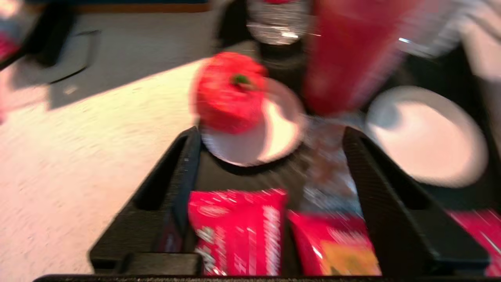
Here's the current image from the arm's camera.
- breadth of the red pepper at (232,82): 6.4 centimetres.
